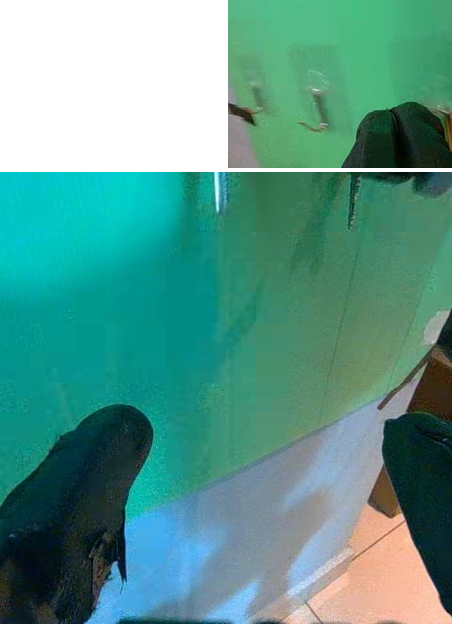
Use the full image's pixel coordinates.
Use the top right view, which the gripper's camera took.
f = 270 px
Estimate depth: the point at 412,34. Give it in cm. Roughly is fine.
10 cm
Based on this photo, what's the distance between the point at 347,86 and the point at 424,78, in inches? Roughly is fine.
2 in
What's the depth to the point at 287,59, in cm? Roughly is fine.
19 cm
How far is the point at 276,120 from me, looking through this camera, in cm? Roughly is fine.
24 cm
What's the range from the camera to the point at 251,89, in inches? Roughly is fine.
10 in
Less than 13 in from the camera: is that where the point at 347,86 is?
Yes
